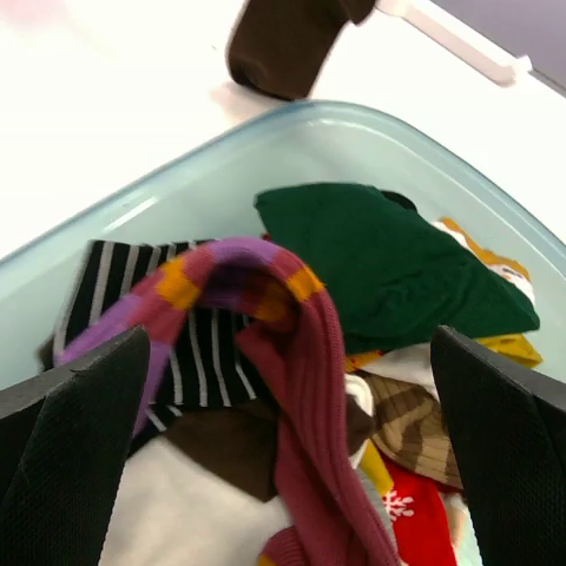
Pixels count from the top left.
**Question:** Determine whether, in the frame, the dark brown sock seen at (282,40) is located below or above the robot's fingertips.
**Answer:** above

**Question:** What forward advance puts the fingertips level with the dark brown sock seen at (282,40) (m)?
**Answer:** 0.307m

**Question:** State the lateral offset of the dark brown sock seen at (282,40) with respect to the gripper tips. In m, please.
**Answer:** left 0.009m

